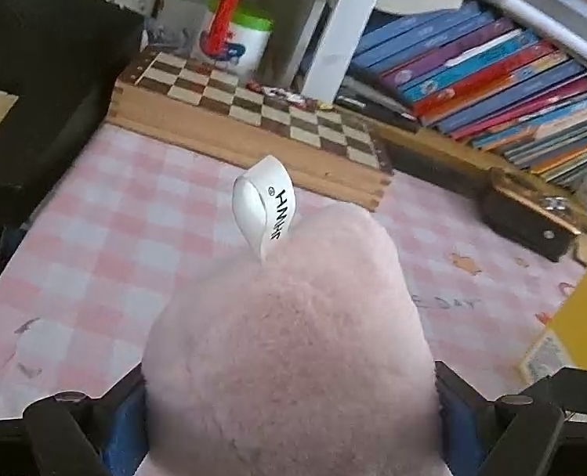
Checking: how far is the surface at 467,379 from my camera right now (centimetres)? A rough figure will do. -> 41 cm.
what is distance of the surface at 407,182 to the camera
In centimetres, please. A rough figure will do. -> 70 cm.
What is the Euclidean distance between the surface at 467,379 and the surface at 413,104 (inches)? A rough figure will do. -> 18 in.
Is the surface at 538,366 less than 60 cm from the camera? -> Yes.
